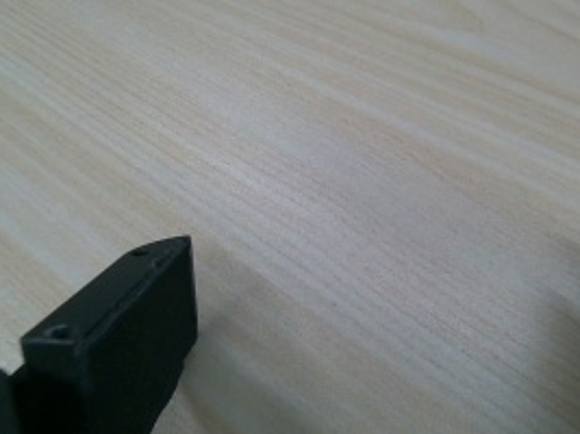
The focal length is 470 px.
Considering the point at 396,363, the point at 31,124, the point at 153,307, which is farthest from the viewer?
the point at 31,124

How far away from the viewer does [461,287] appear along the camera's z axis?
0.103 m

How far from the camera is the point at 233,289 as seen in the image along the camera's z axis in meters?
0.109

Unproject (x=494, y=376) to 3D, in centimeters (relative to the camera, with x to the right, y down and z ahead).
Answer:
(4.2, 3.3, 9.3)

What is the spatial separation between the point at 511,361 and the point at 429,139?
0.060 metres

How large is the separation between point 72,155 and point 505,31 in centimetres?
13.1

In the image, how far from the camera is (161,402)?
0.077 metres

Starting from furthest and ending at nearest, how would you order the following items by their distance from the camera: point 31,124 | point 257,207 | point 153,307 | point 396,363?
point 31,124, point 257,207, point 396,363, point 153,307

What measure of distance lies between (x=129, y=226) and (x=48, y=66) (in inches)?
2.58

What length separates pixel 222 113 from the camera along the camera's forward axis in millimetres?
135

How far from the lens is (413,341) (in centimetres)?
9.8

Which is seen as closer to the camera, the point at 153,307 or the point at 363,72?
the point at 153,307

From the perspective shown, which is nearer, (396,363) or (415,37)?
(396,363)

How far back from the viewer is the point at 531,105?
0.413 ft

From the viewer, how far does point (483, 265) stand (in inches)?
4.13

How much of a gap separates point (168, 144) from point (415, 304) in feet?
0.254

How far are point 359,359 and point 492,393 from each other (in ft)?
0.092

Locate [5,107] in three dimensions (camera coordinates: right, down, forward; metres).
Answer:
(-0.080, -0.031, 0.144)

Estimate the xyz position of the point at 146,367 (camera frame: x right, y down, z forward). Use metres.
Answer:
(-0.021, 0.022, 0.072)

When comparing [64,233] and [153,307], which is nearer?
[153,307]

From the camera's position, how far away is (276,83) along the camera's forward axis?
0.455 feet

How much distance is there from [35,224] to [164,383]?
6.6 centimetres

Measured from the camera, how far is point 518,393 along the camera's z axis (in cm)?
9.1
